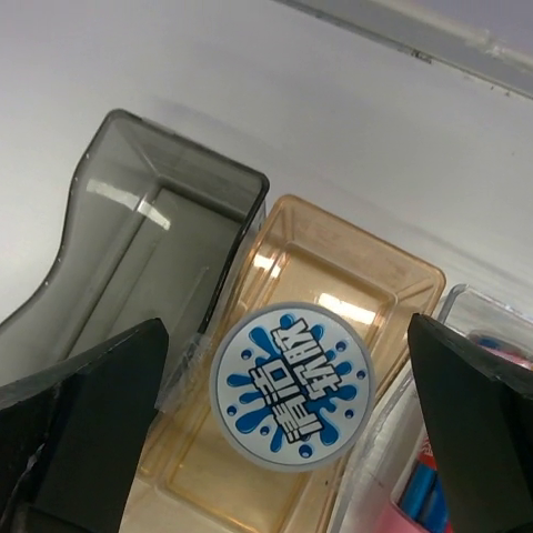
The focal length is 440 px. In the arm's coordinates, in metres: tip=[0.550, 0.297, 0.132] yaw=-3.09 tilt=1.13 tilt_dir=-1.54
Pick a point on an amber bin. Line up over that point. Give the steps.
Amber bin: pixel (194, 485)
Spot straight below the gripper: (286, 333)
Error right in the picture ≈ -0.047 m
Error up in the picture ≈ -0.071 m
Picture right, in the arm's axes = (cos(yaw), sin(yaw)) = (cos(-3.09), sin(-3.09)) = (-0.999, -0.052)
Picture up, in the arm's axes = (-sin(yaw), cos(yaw)) = (0.052, -0.999)
Move = error right × picture right + error up × picture up = -0.047 × (-0.999, -0.052) + (-0.071) × (0.052, -0.999) = (0.043, 0.073) m
New position = tip + move = (0.550, 0.297) + (0.043, 0.073) = (0.593, 0.370) m
Distance to move = √(0.043² + 0.073²) = 0.085 m
Lined up before moving (within 0.02 m)? 0.085 ≥ 0.02, so no
